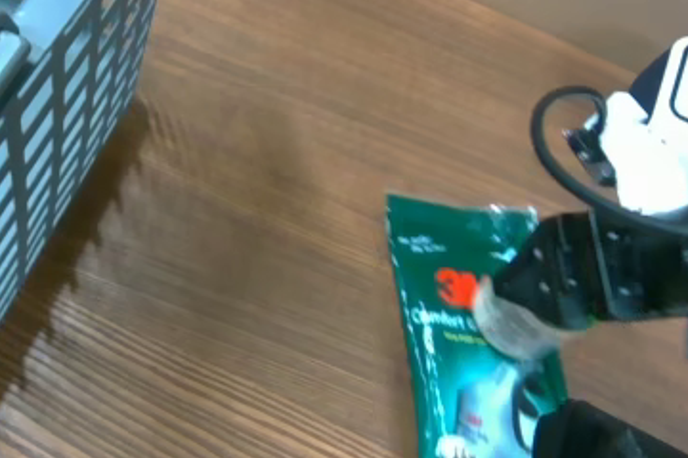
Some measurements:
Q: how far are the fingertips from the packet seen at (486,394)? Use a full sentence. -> From the fingertips, the distance to the packet seen at (486,394) comes to 398mm.
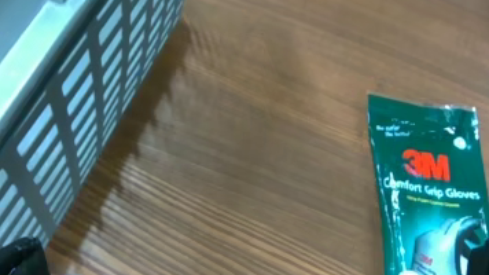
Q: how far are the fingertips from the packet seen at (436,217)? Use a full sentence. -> From the fingertips, the distance to the packet seen at (436,217) comes to 407mm.
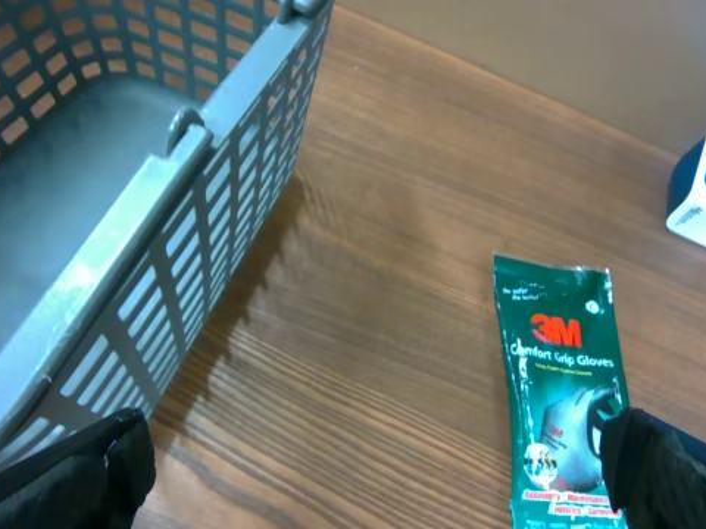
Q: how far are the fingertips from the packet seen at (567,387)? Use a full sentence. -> From the fingertips, the distance to the packet seen at (567,387) comes to 407mm.
